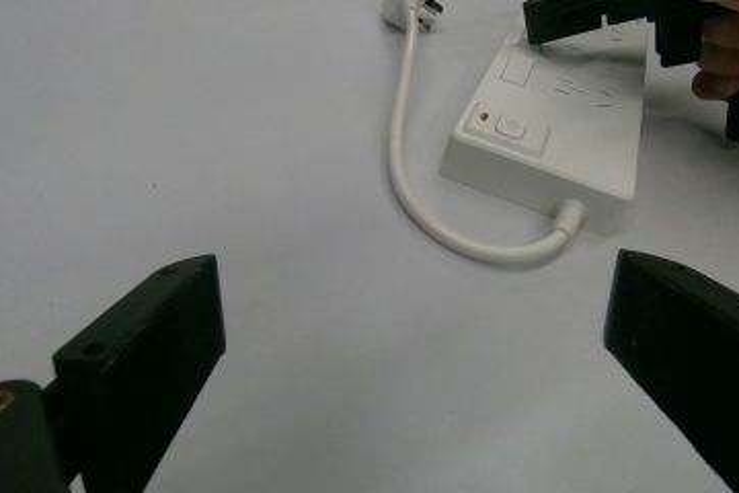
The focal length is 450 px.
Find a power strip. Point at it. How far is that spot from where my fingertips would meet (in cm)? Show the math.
Where the fingertips would meet: pixel (405, 276), depth ≈ 11.4 cm
Power strip: pixel (545, 138), depth ≈ 21.0 cm
Ahead = object depth - fingertip depth = 21.0 - 11.4 = 9.6 cm
Right of the fingertips ≈ 7.4 cm
Down from the fingertips ≈ -5.9 cm
Total distance = sqrt(ahead^2 + right^2 + down^2) = sqrt(9.6^2 + 7.4^2 + (-5.9)^2) = 13.5 cm
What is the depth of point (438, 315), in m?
0.18
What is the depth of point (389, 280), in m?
0.18
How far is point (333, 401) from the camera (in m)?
0.15
